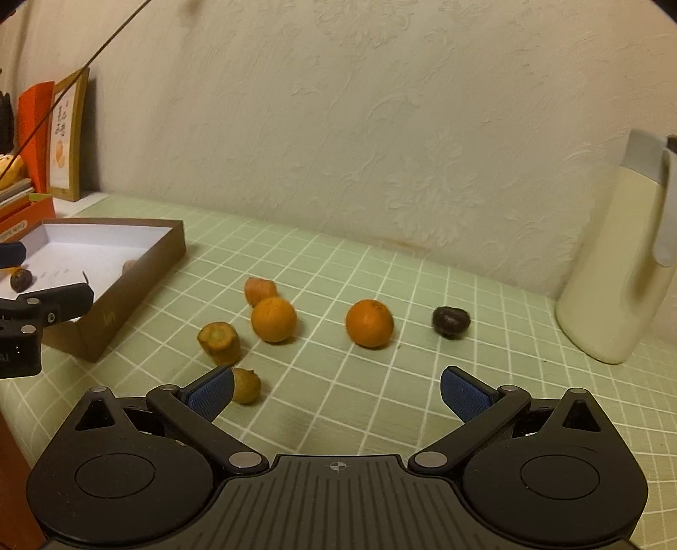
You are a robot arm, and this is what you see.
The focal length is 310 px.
Camera-to-pixel (452, 442) range?
Answer: 0.063 m
Camera-to-pixel (94, 235) range?
Answer: 0.372 m
Camera-to-pixel (409, 54) range?
Answer: 0.315 m
Camera-to-pixel (361, 192) range?
Answer: 0.439 m
